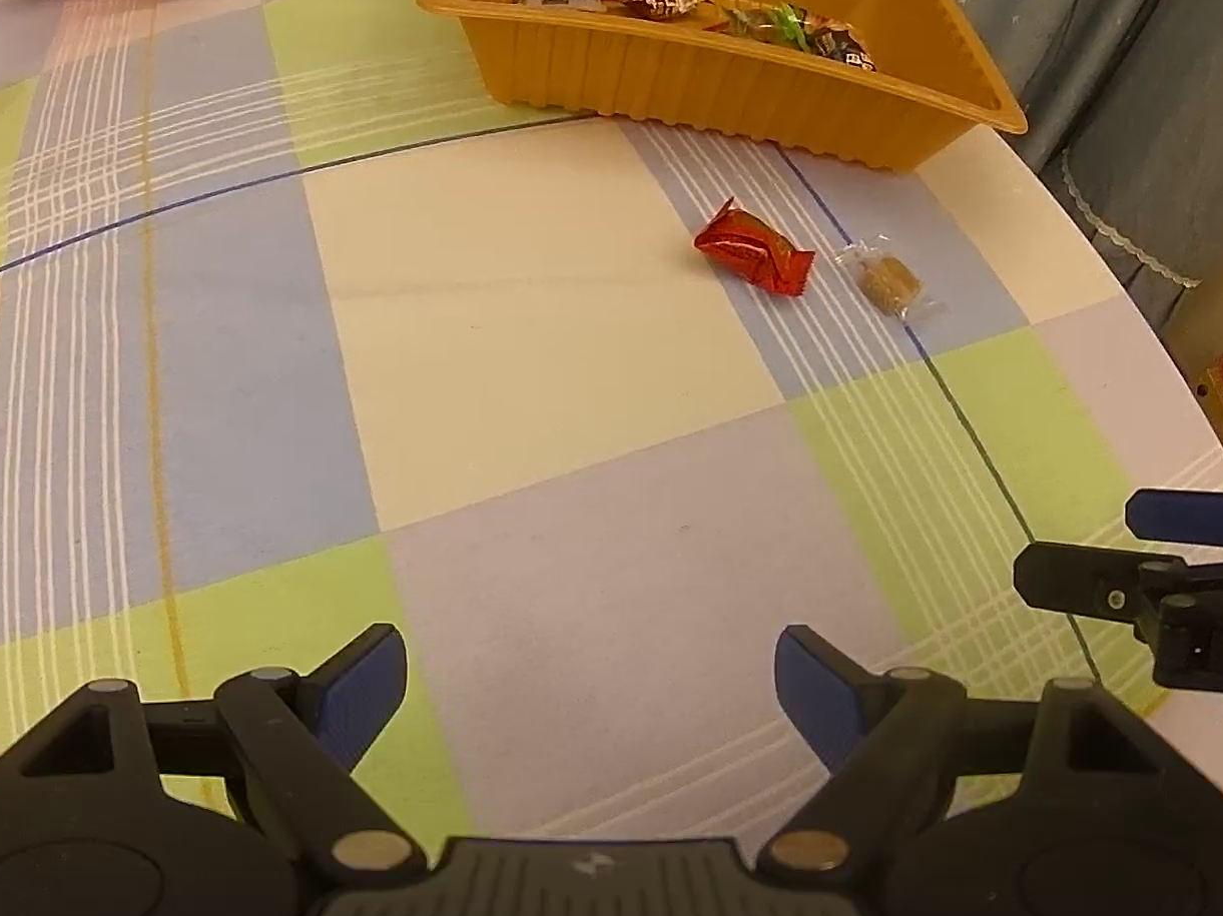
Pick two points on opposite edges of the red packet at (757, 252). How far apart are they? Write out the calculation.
True size ~ 4.5 cm
Edge pixels: (710, 221), (805, 285)
Size in pixels = sqrt((805 - 710)**2 + (285 - 221)**2) = 115 px
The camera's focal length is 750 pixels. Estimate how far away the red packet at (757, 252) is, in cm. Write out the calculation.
Depth = focal length * true size / size in pixels = 750 * 4.5 / 115 = 29.3 cm
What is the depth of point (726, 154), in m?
0.332
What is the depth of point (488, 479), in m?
0.237
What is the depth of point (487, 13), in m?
0.254
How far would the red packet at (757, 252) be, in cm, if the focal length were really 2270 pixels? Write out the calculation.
Depth = focal length * true size / size in pixels = 2270 * 4.5 / 115 = 88.8 cm
